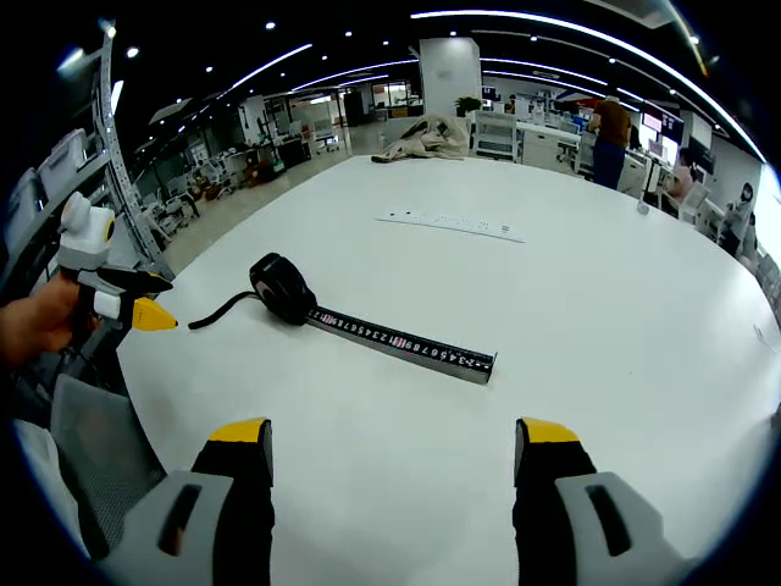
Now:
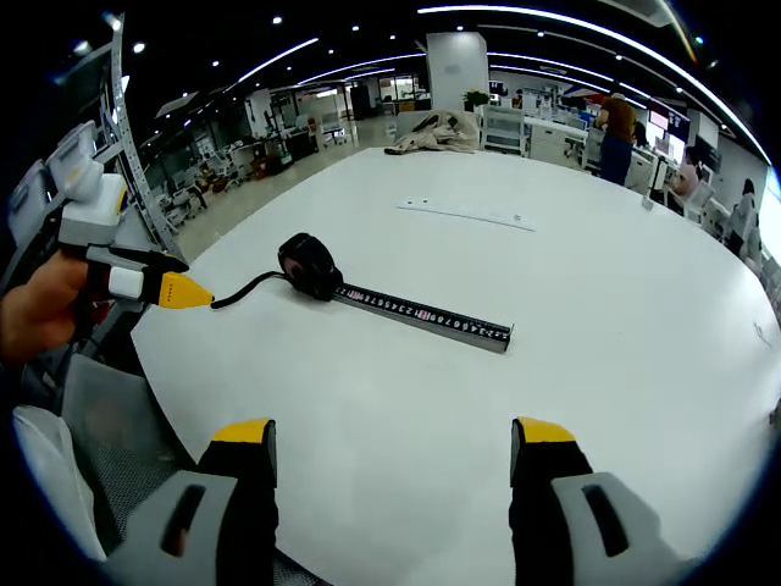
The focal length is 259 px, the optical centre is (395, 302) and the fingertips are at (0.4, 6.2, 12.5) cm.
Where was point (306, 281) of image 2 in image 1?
[277, 305]
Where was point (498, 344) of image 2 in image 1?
[479, 375]
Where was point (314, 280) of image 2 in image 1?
[283, 305]
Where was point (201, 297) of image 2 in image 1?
[168, 322]
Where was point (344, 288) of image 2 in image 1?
[317, 311]
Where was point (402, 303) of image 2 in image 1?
[376, 329]
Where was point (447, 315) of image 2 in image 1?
[423, 343]
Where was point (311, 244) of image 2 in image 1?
[281, 266]
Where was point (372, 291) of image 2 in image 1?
[346, 315]
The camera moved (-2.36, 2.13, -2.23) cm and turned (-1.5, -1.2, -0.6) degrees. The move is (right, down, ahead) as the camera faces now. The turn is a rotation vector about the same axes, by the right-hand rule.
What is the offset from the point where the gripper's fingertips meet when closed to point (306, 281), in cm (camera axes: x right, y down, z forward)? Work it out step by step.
In image 1: (277, 305)
Lens distortion: too large to triangulate
Estimated depth ≈ 33.8 cm
Right of the camera ≈ -12.0 cm
Down from the camera ≈ -2.9 cm
Offset = (right, down, depth) - fingertips = (-12.0, -2.9, 33.8) - (0.4, 6.2, 12.5) = (-12.4, -9.1, 21.3) cm
Would the fingertips close on that exact spot? no
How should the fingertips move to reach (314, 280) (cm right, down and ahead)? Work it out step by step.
In image 1: (283, 305)
Lens distortion: too large to triangulate
Estimated depth ≈ 32.9 cm
Right of the camera ≈ -10.7 cm
Down from the camera ≈ -2.9 cm
Offset = (right, down, depth) - fingertips = (-10.7, -2.9, 32.9) - (0.4, 6.2, 12.5) = (-11.1, -9.1, 20.4) cm
Would the fingertips close on that exact spot? no
